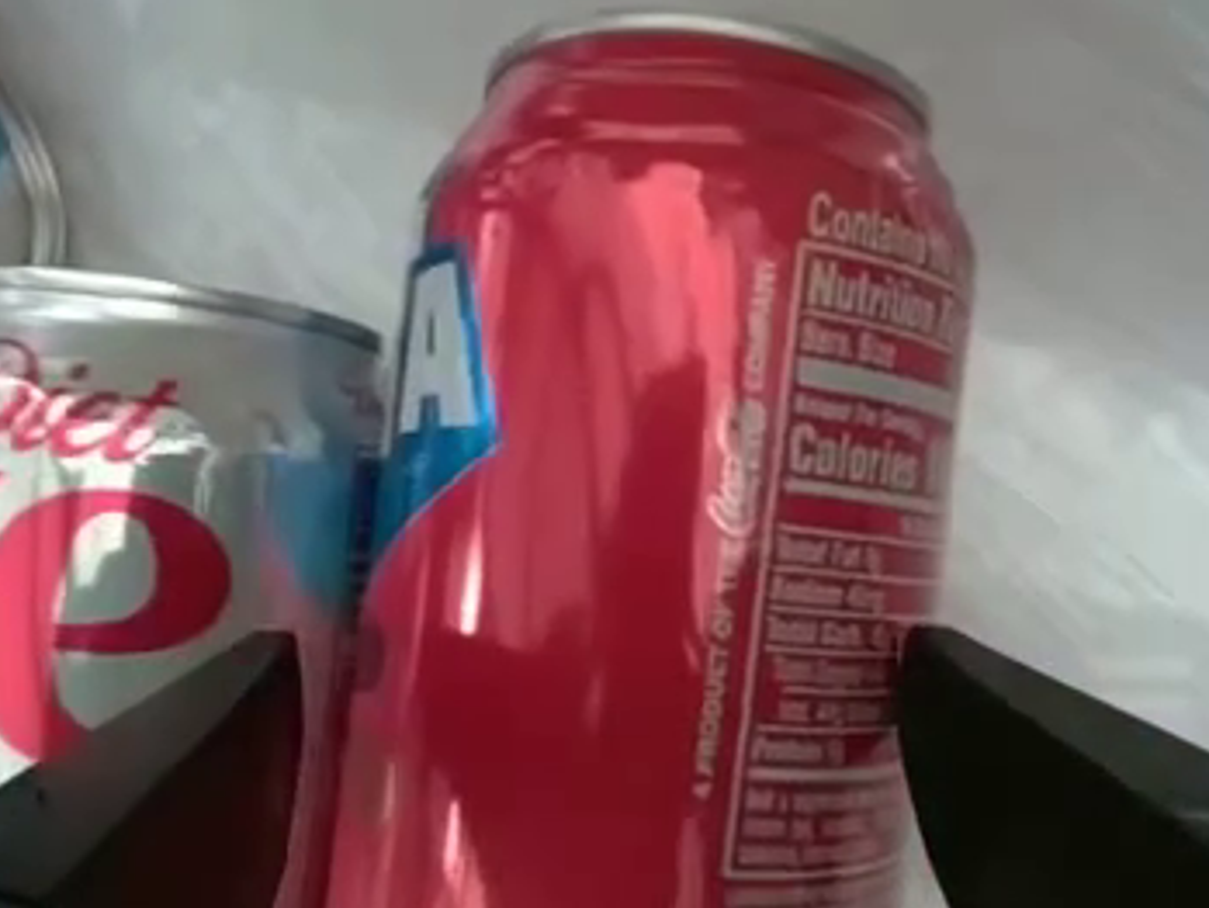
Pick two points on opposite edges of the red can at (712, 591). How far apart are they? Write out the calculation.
Physical span ≈ 5.2 cm
Endpoints: (379, 552), (922, 617)
Span in the image = √((922 - 379)² + (617 - 552)²) = 547 px
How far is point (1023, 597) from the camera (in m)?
0.153
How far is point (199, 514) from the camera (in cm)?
12.3
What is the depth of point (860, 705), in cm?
10.0
